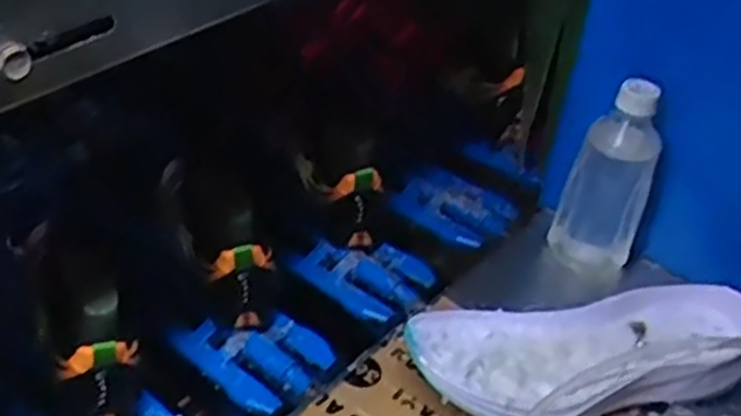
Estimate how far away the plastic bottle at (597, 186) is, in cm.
73.9
